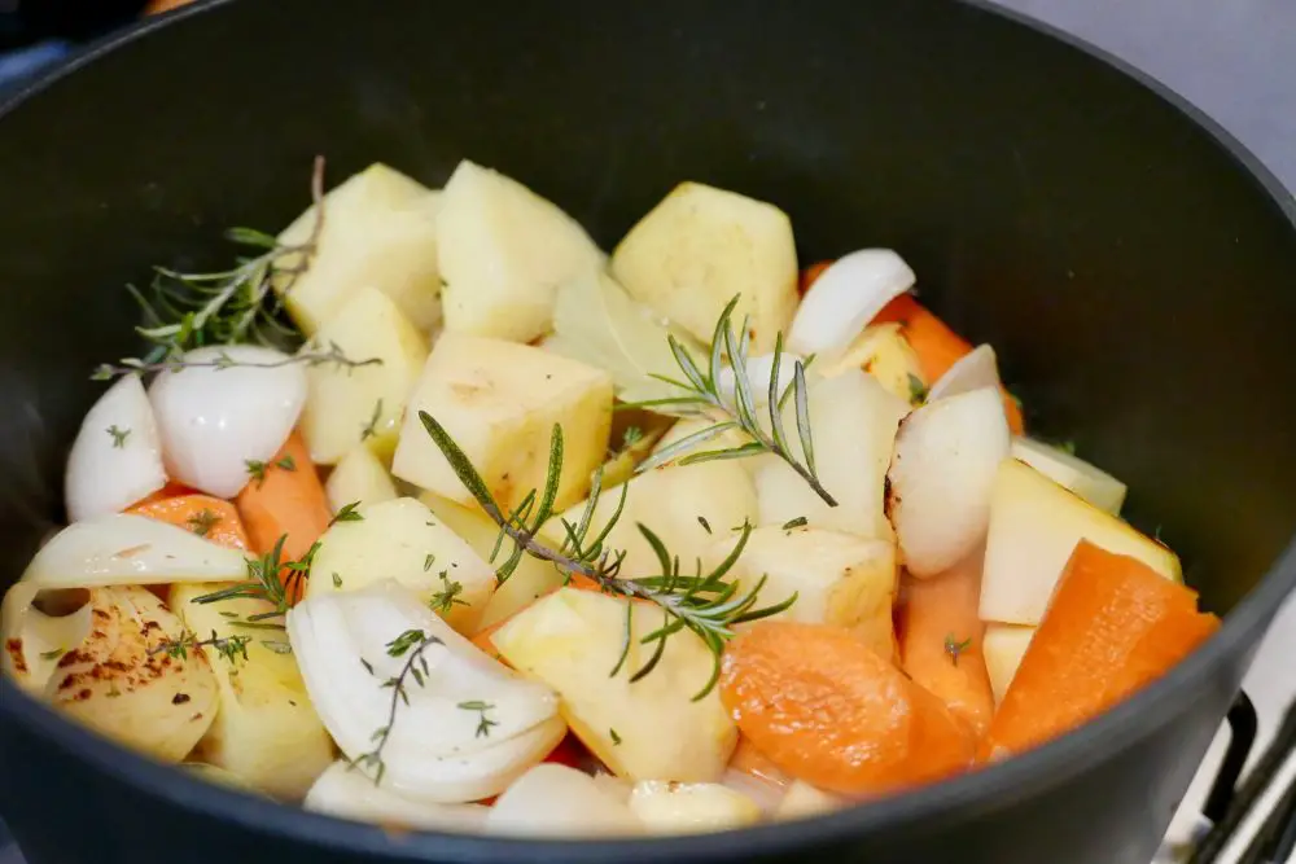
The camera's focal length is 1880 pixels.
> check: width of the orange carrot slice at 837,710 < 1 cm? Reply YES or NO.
NO.
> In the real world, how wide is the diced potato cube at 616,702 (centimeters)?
~3.0 cm.
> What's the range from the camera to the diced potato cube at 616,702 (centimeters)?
~36.2 cm.
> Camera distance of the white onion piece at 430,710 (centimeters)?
~35.0 cm.
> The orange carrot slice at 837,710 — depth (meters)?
~0.357 m.
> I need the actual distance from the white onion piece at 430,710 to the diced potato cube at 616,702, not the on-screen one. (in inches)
~1.4 in.
